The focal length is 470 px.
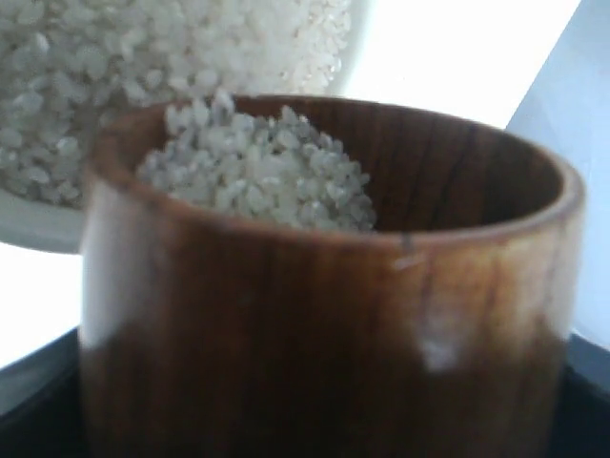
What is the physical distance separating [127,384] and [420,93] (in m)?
0.248

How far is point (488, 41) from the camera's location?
0.966ft

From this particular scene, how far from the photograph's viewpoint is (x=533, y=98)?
1.836 feet

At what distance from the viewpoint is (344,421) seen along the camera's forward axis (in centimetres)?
5.7

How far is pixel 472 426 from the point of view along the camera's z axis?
6.2 cm

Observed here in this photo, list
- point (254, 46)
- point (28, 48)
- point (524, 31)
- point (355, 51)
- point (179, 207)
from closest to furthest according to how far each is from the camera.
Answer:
point (179, 207) → point (28, 48) → point (254, 46) → point (355, 51) → point (524, 31)

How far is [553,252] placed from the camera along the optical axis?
0.063m

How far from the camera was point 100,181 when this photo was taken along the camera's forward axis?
6.3 centimetres

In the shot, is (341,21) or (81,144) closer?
(81,144)

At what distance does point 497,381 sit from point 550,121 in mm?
564

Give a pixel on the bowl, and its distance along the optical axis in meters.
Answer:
(32, 231), 0.113 meters

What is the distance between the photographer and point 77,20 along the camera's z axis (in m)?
0.100

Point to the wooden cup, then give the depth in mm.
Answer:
(324, 315), 54 mm

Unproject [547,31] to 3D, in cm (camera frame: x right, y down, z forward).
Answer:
(17.3, -12.7, 33.8)

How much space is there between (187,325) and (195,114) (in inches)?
2.06

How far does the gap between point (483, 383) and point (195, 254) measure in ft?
0.131

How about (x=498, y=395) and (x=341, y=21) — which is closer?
(x=498, y=395)

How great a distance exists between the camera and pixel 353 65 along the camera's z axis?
0.497 feet

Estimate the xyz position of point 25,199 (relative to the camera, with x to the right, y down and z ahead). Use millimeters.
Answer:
(-67, -2, 114)
